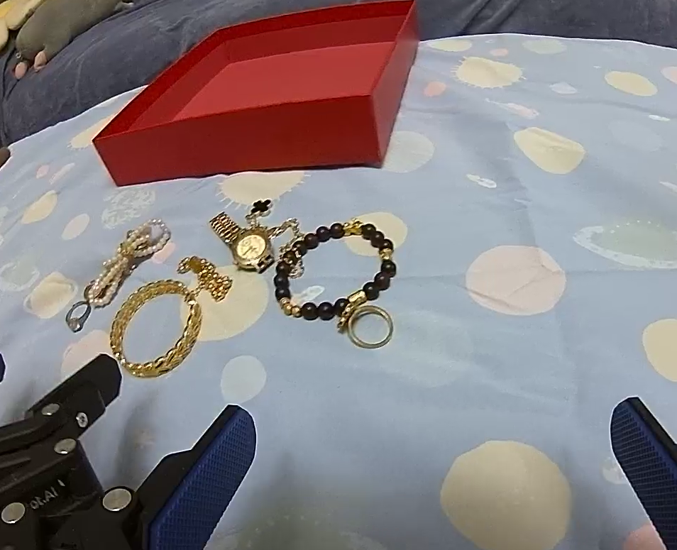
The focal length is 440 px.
In terms of distance from the camera, does the spot at (235, 411) exceed the spot at (220, 95)?
A: No B: Yes
=> A
Looking at this photo, is the spot at (402, 451) or the spot at (504, 86) farther from where the picture was taken?
A: the spot at (504, 86) B: the spot at (402, 451)
=> A
What's the camera depth reading for the spot at (668, 180)?
A: 11.2 cm B: 22.0 cm
=> B
What distance separates the spot at (624, 541) from the camera?
A: 10.8 cm B: 23.2 cm C: 49.8 cm
=> A
need distance the spot at (402, 451) to the spot at (357, 316)
A: 6.8 cm B: 14.8 cm
=> A
Depth of the spot at (357, 316) from the viewer?
A: 28.3 cm B: 39.7 cm C: 20.2 cm D: 14.4 cm
=> C
